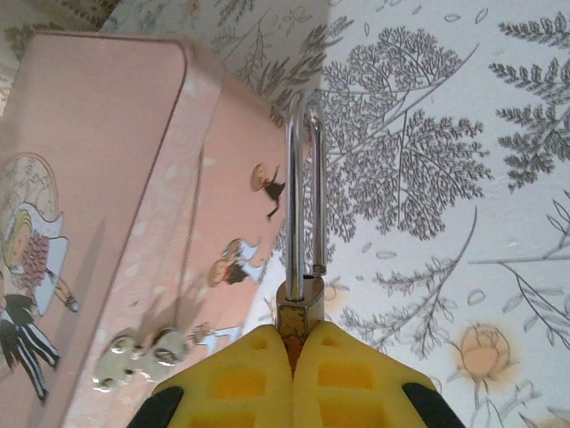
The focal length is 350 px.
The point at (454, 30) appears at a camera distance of 6.2in.
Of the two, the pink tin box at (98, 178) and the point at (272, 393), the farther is the pink tin box at (98, 178).
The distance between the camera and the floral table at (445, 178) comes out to 5.8in.
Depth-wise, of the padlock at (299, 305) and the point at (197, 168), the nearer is the padlock at (299, 305).
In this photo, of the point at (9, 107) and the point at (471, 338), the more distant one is the point at (9, 107).
